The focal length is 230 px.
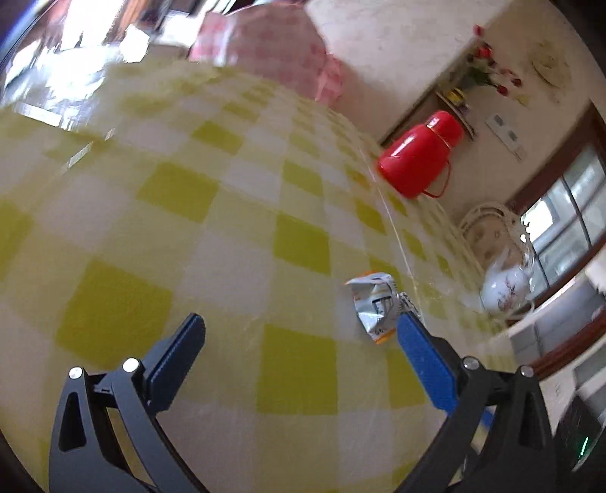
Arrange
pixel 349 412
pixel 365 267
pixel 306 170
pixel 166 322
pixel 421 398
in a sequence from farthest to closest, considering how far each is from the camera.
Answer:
pixel 306 170
pixel 365 267
pixel 421 398
pixel 349 412
pixel 166 322

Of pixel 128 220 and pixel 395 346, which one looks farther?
pixel 395 346

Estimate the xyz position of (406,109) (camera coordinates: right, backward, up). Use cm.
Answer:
(49.0, -87.5, 65.9)

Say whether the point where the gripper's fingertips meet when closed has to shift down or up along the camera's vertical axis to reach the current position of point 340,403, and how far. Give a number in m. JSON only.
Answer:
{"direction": "down", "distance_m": 0.066}

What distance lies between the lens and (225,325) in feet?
0.403

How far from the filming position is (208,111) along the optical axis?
0.256 meters

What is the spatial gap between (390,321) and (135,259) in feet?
0.611

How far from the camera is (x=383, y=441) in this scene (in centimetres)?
12.3

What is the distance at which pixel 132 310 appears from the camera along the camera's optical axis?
9.5 centimetres

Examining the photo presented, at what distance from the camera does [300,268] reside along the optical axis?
0.184 meters

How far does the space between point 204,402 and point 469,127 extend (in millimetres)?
1395

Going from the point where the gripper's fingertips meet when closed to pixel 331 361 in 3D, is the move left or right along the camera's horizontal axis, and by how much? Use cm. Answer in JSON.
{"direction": "right", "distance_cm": 2.0}

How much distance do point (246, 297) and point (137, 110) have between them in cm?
24.4

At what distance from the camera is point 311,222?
0.230m

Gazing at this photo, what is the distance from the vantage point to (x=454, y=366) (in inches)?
2.49

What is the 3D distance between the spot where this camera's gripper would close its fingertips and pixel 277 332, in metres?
0.024

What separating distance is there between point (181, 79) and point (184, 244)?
1.161 feet

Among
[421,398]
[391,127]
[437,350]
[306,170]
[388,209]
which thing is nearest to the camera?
[437,350]

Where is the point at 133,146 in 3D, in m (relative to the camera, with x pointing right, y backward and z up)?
(-0.150, -0.153, 0.091)

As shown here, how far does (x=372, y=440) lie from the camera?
12.0 cm

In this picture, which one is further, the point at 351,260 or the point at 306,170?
the point at 306,170

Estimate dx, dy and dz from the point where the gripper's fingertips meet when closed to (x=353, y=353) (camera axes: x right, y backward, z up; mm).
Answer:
(39, -30, -43)

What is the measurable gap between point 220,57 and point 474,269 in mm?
1190

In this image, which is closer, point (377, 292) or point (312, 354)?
point (312, 354)

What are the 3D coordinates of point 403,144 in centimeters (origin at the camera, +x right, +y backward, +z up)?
(23.7, -47.4, 24.7)

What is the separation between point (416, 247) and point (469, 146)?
1141 millimetres

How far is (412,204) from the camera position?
515 millimetres
